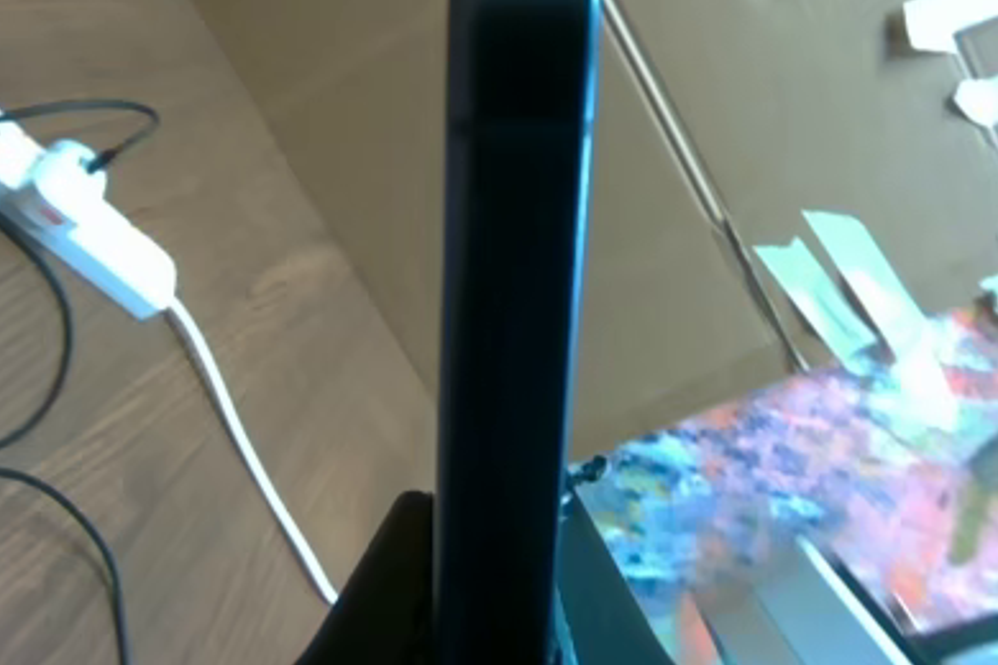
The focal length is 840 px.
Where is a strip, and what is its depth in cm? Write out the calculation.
Location: (840, 326)
Edges: (777, 246), (862, 355)
Apparent size = √((862 - 777)² + (355 - 246)²) = 138 px
Actual size ≈ 17.4 cm
Depth = focal length · actual size / apparent size = 840 · 17.4 / 138 = 105.9 cm
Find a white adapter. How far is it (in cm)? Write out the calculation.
Location: (26, 180)
Edges: (38, 244), (92, 172)
Apparent size = √((92 - 38)² + (244 - 172)²) = 90 px
Actual size ≈ 6.6 cm
Depth = focal length · actual size / apparent size = 840 · 6.6 / 90 = 61.6 cm
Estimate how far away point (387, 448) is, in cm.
93.8
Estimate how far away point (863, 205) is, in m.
0.965
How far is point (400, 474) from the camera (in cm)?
93.3
